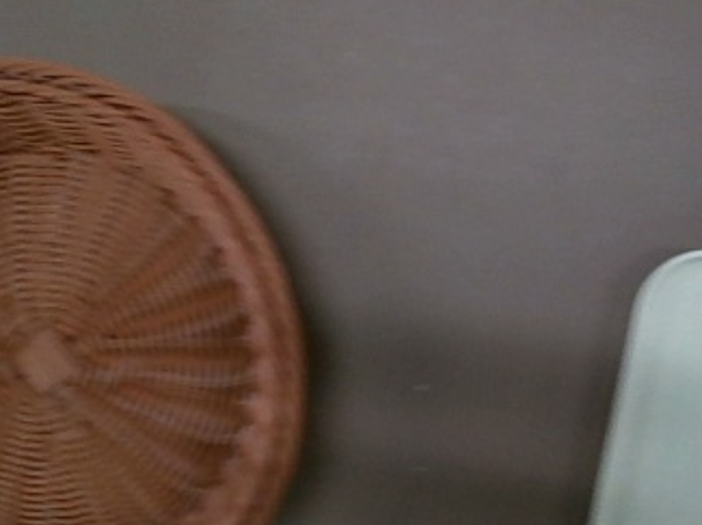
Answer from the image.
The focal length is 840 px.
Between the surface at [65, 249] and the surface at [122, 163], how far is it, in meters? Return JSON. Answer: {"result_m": 0.055}
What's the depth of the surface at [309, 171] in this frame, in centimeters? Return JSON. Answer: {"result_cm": 43.6}
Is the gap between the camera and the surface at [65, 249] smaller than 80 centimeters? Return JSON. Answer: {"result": true}
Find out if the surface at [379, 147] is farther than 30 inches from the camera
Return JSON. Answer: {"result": false}
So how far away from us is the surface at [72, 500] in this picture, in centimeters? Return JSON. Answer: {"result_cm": 45.5}
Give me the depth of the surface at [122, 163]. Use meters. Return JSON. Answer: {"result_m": 0.439}
